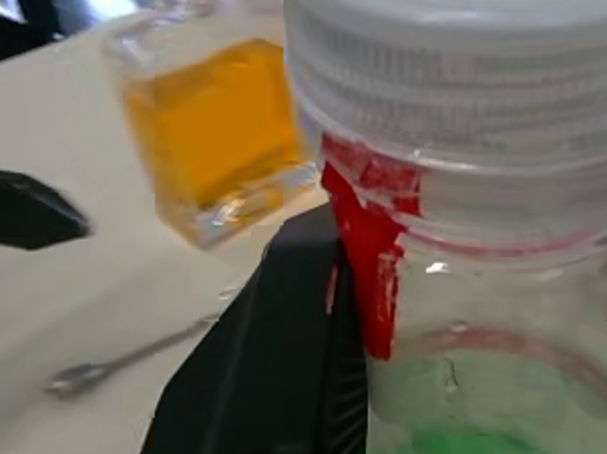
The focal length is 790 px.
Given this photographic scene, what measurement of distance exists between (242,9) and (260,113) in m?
0.056

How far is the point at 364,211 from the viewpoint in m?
0.068

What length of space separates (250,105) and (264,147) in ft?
0.090

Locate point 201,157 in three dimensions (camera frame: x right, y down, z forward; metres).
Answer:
(-0.052, -0.037, 0.423)

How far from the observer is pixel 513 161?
2.29 inches

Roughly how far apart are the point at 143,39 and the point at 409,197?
14.82 inches

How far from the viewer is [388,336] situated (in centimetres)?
7.6

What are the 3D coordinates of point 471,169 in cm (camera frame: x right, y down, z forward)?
(1.3, -0.4, 6.0)

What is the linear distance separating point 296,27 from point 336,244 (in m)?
0.021

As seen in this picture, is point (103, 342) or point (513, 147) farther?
point (103, 342)

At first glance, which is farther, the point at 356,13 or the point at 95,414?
the point at 95,414

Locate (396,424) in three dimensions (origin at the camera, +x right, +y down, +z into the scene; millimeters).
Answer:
(10, 21, 86)

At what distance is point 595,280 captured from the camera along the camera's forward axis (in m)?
0.068

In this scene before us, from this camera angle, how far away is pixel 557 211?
0.061m

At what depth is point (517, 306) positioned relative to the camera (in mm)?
69

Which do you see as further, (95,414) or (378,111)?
(95,414)

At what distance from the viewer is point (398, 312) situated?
7.4 cm

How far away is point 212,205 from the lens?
1.446ft

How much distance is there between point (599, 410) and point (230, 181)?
0.369 m

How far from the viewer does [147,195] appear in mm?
506
